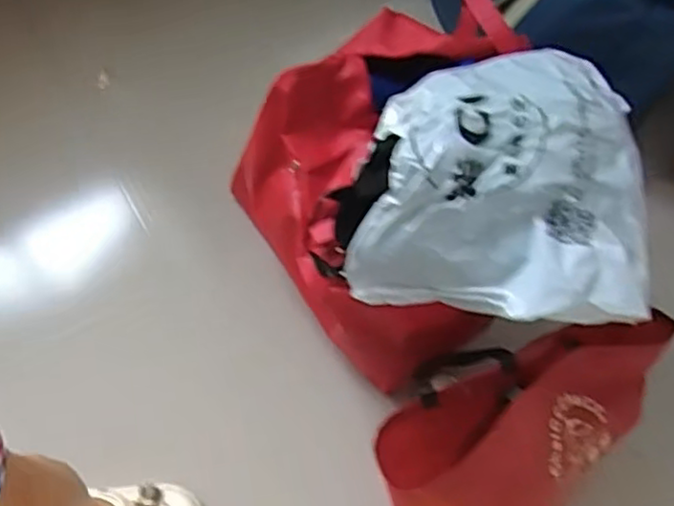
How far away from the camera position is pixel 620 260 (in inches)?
32.87

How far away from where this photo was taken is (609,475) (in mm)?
1339

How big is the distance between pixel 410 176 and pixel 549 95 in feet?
0.670

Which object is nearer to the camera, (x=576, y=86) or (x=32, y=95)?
(x=576, y=86)

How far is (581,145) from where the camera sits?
83.7 cm

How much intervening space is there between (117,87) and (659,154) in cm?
127.0

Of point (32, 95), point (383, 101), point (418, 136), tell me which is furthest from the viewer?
point (32, 95)

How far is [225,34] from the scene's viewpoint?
1741mm

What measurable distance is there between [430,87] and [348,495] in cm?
70.9

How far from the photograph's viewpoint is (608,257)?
837 mm

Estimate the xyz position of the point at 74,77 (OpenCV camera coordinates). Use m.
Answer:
(-0.699, -0.465, 1.652)

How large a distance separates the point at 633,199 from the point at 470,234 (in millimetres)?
206

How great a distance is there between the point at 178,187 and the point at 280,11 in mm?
591

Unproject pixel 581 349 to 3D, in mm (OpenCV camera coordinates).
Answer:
(336, 137, 983)

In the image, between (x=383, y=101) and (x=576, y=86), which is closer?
(x=576, y=86)

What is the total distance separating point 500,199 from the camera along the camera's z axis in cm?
82.5

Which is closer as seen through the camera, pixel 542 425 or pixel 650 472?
pixel 542 425

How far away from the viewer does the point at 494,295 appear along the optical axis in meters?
0.870

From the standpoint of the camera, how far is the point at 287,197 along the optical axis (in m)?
1.071

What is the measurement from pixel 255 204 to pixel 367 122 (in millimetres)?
273

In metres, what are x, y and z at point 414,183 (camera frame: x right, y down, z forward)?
(0.087, -0.083, 0.808)

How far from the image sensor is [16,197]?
6.211ft

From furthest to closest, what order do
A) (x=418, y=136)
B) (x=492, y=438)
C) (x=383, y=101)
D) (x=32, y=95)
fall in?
(x=32, y=95) > (x=383, y=101) > (x=492, y=438) > (x=418, y=136)
